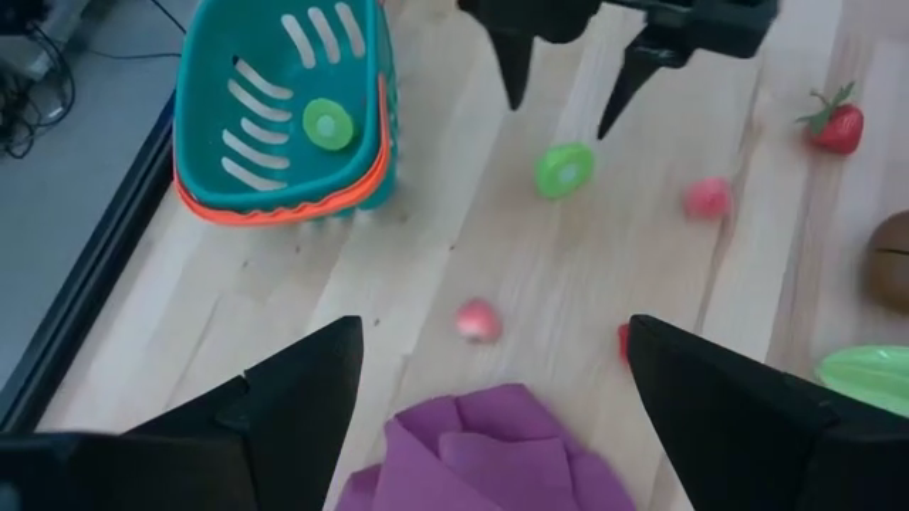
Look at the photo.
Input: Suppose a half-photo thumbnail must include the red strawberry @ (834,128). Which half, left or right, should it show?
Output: right
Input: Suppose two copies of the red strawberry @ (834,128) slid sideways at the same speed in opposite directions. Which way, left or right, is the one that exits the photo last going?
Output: left
